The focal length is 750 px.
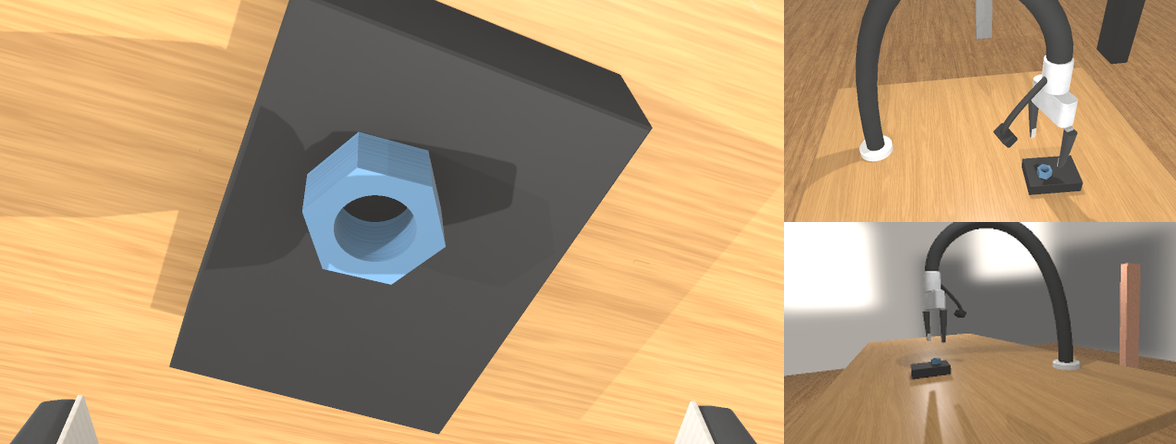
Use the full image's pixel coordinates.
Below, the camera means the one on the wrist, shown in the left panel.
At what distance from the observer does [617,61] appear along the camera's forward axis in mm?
212

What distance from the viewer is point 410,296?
221mm

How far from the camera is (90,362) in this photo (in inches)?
11.08

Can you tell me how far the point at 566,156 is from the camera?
0.193m

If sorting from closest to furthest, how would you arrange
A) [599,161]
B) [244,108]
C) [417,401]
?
[599,161], [244,108], [417,401]

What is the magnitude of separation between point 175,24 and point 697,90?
0.491 ft

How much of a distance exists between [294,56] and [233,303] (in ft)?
0.267

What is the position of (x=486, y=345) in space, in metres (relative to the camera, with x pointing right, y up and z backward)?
(0.030, -0.039, -0.234)

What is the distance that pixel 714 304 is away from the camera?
269 mm

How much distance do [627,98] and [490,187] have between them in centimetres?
4.4

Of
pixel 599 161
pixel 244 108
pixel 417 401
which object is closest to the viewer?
pixel 599 161

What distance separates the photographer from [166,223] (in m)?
0.243

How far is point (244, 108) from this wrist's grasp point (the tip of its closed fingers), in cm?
11.9

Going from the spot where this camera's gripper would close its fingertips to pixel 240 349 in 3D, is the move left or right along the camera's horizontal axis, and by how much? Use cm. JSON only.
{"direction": "left", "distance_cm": 4.7}

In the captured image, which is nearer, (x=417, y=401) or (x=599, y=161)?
(x=599, y=161)

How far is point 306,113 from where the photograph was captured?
7.25 inches

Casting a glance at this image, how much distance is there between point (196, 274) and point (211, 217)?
2.6 centimetres

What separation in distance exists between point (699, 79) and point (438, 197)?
0.086m

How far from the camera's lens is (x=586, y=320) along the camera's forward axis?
0.273m

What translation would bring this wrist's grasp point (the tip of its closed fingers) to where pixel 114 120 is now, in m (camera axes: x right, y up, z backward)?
(-0.081, 0.065, -0.088)

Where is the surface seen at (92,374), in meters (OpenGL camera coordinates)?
(-0.114, -0.058, -0.285)

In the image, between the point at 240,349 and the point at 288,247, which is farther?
the point at 240,349

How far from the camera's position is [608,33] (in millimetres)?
207

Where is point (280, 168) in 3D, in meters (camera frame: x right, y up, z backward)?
(-0.029, 0.014, -0.193)

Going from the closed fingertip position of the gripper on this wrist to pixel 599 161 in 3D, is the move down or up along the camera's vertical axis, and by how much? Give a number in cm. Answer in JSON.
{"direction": "up", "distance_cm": 5.1}
